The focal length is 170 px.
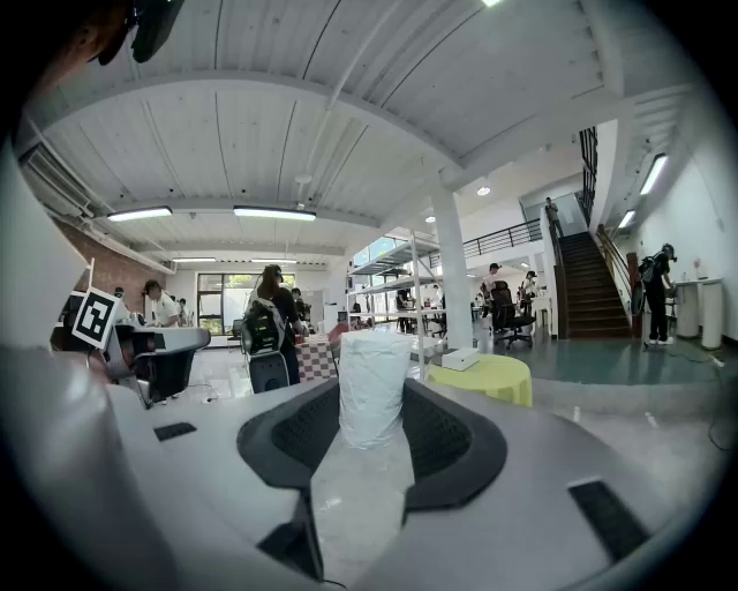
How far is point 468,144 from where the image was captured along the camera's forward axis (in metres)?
1.524

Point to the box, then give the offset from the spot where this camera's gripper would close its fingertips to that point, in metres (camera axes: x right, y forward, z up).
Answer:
[461, 360], offset (0.538, 0.830, -0.349)

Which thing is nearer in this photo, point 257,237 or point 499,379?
point 499,379

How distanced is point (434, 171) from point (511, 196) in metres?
6.525

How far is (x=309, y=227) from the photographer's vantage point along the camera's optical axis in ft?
11.775

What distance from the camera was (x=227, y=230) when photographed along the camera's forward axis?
9.878ft

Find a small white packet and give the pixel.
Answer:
(373, 388)

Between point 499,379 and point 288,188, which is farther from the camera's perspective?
point 288,188

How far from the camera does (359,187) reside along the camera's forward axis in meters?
2.400

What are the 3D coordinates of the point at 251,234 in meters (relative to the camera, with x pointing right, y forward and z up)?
(-2.781, 3.433, 1.348)

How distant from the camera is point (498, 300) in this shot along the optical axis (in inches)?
106.49

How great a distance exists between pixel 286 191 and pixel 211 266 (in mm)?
4720

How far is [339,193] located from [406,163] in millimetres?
1115

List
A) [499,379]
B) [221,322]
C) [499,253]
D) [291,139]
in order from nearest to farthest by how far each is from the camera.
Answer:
[499,379] < [291,139] < [221,322] < [499,253]

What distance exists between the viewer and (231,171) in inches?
62.43

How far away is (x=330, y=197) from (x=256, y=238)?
2.381 metres

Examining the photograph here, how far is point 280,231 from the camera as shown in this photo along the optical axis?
11.637 feet

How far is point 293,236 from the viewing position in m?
3.880

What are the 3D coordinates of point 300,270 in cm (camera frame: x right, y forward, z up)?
(-256.9, 589.0, 80.8)
